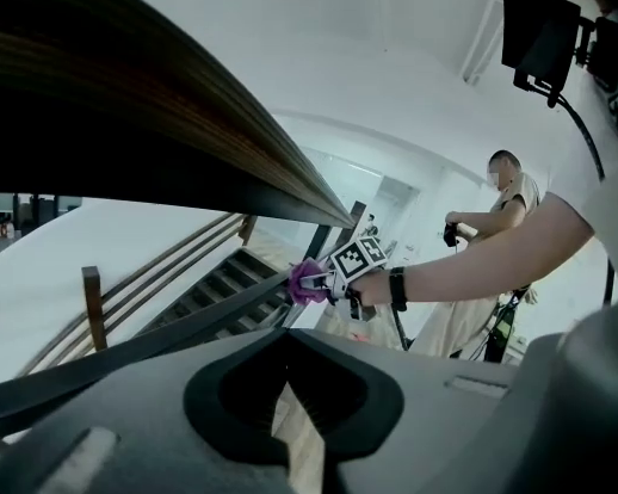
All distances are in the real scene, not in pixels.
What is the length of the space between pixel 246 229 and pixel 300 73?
2.429 m

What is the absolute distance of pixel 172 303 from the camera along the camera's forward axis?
1681mm

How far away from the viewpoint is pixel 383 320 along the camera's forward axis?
241.8 centimetres

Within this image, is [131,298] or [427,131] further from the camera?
[427,131]

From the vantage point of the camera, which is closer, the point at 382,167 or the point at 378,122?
the point at 378,122

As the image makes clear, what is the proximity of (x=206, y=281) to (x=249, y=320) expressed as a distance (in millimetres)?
750

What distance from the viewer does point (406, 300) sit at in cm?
28.9

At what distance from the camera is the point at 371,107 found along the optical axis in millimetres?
1779

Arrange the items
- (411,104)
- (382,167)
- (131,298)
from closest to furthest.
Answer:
(131,298), (411,104), (382,167)

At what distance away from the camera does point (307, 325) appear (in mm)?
1631

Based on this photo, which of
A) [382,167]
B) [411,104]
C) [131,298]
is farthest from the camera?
[382,167]

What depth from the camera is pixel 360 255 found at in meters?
0.329

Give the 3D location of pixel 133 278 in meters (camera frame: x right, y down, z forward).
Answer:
(-1.564, 0.309, 1.157)

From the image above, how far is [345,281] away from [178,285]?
82.91 inches

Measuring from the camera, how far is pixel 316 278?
0.393 m

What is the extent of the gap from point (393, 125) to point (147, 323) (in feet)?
11.564

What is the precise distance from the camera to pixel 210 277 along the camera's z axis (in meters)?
2.072

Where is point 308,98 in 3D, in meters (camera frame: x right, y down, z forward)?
(0.051, -1.953, 1.962)

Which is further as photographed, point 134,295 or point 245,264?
point 245,264

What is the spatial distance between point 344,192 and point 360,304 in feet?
12.560

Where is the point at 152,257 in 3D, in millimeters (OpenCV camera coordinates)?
(-1469, 111, 1320)

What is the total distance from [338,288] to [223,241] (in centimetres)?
217.1

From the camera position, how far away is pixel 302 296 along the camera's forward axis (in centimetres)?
42.8
